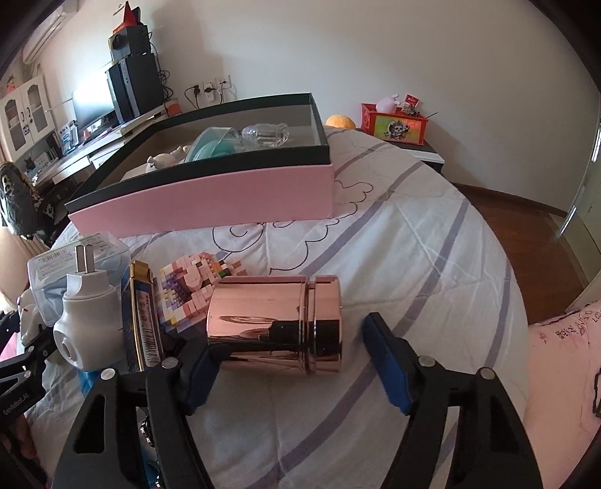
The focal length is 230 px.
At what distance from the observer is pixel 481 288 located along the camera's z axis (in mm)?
116

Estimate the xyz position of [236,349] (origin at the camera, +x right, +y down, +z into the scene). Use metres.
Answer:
(-0.024, 0.036, 0.084)

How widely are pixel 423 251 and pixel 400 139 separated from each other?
1.138m

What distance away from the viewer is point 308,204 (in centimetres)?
16.3

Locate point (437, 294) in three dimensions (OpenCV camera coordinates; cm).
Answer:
(8.5, 2.2, 11.9)

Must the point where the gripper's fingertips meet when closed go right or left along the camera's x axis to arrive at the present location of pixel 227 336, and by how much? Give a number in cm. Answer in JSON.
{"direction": "left", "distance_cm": 2.8}

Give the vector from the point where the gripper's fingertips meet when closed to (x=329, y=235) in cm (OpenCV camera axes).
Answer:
(2.2, -5.2, 3.0)

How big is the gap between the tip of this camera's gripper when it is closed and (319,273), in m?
0.032

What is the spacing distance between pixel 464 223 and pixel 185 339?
21.9cm

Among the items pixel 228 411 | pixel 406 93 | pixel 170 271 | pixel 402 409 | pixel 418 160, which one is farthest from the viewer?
pixel 406 93

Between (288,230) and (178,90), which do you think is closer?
(288,230)

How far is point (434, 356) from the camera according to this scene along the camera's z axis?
9.6cm

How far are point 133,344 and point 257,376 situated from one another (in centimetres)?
6.2

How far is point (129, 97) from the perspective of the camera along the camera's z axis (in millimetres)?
722

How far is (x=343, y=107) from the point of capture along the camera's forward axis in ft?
3.557

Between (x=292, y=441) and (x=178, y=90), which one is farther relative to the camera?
(x=178, y=90)

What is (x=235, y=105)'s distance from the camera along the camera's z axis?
0.954 ft

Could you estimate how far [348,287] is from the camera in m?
0.130

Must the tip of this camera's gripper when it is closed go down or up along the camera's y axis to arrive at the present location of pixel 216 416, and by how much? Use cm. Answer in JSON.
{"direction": "down", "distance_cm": 4.0}

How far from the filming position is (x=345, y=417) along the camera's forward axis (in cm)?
8.4

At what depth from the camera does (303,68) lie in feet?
3.041

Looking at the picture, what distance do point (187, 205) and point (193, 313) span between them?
0.093 metres

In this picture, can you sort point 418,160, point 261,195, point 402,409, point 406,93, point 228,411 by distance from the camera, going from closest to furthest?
point 402,409
point 228,411
point 261,195
point 418,160
point 406,93

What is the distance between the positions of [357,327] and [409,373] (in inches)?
1.84

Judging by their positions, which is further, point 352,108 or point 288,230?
point 352,108

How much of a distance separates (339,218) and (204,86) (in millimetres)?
1375

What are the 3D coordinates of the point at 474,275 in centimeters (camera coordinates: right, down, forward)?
(12.2, 1.2, 12.3)
